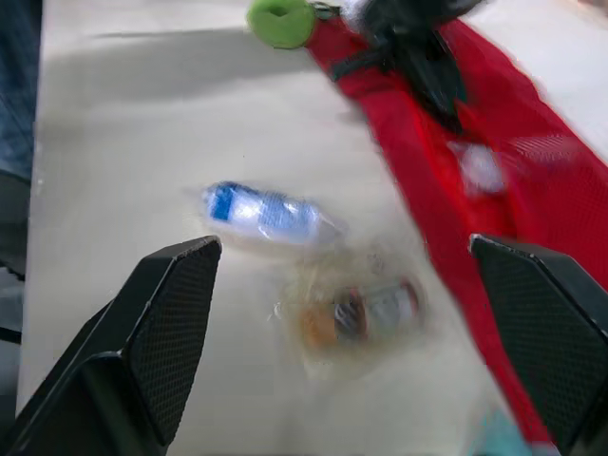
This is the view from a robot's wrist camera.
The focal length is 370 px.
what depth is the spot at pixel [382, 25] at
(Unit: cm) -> approx. 28.0 centimeters
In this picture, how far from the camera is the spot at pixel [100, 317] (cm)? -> approx. 6.3 centimeters
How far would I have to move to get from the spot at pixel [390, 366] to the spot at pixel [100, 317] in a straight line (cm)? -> approx. 16.5 centimeters
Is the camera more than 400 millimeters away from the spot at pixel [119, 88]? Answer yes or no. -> no
